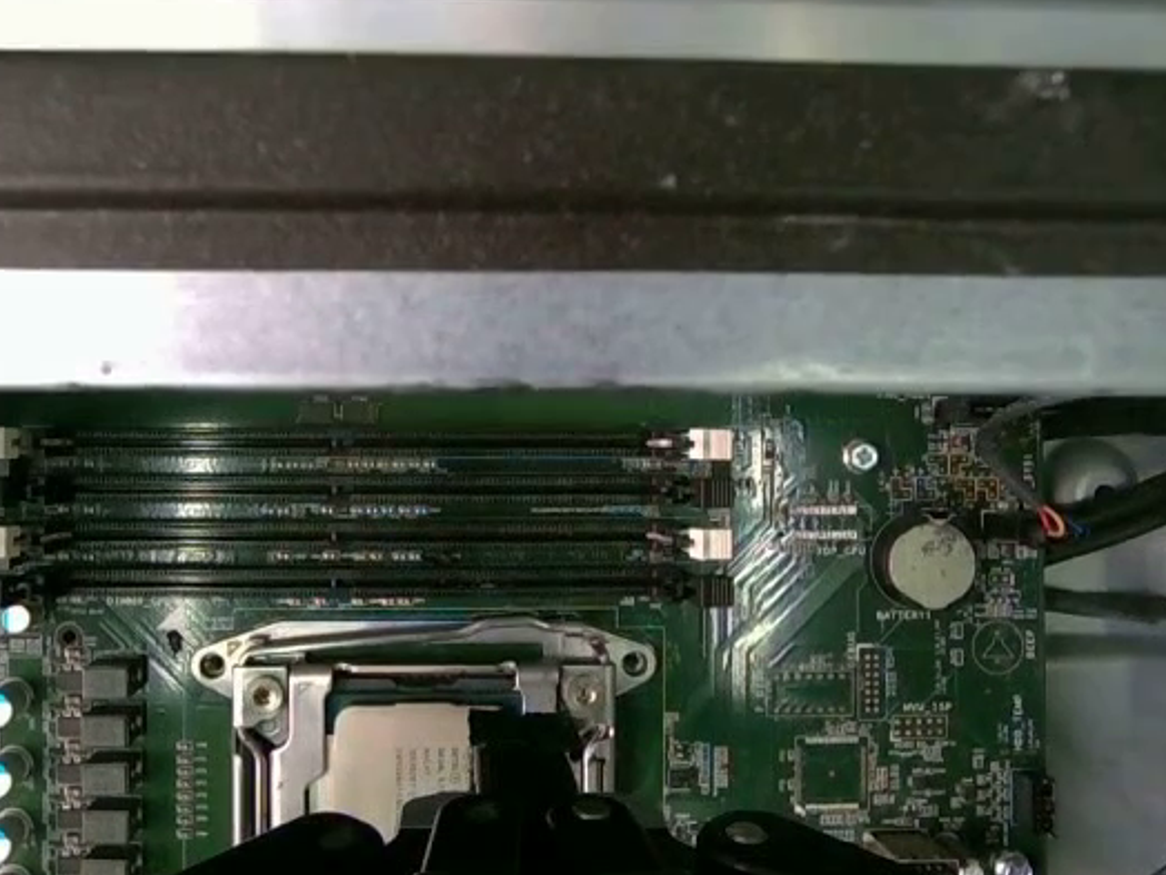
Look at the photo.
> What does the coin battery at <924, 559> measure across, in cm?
Around 2.3 centimetres, I'd say.
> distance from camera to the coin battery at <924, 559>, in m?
Depth: 0.194 metres.
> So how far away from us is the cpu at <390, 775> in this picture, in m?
Close to 0.187 metres.
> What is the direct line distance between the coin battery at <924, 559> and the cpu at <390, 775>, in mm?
About 126 millimetres.
